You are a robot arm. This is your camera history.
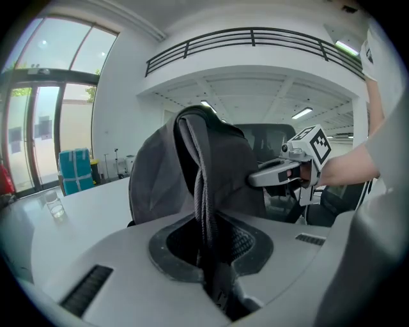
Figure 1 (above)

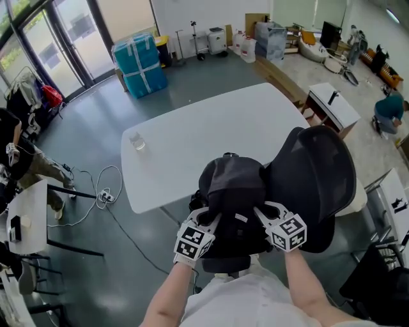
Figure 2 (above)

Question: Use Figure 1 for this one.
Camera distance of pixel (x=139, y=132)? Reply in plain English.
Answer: I'd estimate 2.67 m.

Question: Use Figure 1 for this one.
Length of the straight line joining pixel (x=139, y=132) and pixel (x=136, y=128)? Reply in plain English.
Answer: My estimate is 0.15 m.

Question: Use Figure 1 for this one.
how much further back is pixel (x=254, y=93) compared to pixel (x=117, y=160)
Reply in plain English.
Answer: 0.37 m farther.

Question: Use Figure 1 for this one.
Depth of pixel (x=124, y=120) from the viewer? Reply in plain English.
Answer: Close to 2.13 m.

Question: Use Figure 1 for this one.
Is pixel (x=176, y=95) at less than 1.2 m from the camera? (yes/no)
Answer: No.

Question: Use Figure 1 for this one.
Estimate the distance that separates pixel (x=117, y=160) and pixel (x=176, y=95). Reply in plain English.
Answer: My estimate is 2.86 m.

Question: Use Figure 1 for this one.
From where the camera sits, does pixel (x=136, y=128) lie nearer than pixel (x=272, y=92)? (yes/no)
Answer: No.

